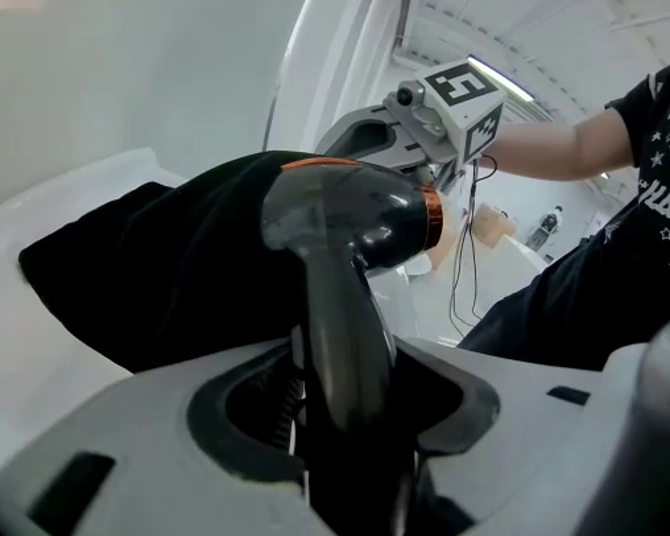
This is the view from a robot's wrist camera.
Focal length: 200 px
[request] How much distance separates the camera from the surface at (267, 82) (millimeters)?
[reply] 621
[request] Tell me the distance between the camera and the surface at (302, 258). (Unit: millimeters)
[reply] 101
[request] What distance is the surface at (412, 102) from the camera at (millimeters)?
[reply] 141
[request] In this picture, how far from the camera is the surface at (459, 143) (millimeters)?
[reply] 132
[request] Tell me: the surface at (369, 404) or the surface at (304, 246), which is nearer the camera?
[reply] surface at (369, 404)
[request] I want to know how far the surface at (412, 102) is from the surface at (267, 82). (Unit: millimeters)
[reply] 883
